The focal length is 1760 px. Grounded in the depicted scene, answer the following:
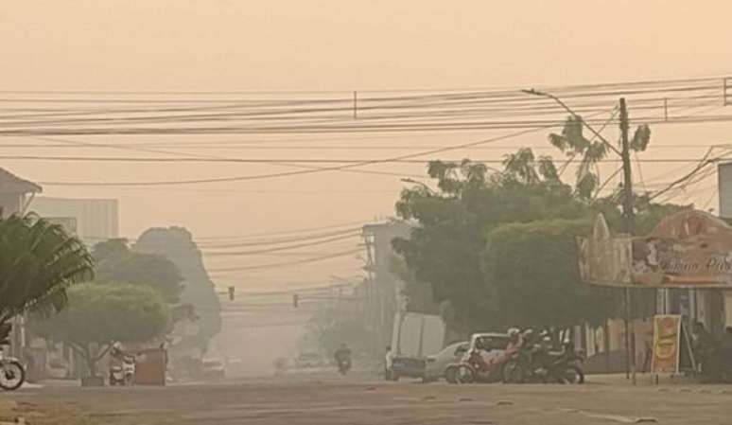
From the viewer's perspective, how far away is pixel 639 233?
75.2 meters

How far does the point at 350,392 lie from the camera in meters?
41.8

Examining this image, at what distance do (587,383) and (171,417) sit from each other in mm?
22129

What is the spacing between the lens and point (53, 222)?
42.8 meters

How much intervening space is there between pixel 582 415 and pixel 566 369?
79.8 feet

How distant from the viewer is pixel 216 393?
43875mm

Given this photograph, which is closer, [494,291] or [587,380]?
[587,380]

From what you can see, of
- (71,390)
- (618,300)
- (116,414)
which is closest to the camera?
(116,414)

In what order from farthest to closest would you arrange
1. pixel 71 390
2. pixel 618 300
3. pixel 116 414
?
pixel 618 300
pixel 71 390
pixel 116 414

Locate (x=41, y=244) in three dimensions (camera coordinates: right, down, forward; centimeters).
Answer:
(-737, 73, 3981)

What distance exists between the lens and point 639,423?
84.6ft

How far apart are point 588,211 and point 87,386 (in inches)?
1032

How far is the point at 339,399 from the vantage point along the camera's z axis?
121 ft

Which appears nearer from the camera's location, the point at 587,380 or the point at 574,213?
the point at 587,380

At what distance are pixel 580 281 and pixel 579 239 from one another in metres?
6.34

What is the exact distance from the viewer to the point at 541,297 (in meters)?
68.2

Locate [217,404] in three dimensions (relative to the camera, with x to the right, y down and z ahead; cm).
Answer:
(-301, 391, 3572)

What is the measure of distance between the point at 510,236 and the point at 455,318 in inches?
423

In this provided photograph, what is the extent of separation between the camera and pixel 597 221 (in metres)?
55.7

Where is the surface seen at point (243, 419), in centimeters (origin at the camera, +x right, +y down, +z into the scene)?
(-201, 340, 2886)

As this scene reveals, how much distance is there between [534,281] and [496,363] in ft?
42.8

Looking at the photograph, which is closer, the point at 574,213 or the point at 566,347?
the point at 566,347

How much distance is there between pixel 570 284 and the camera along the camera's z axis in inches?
2662
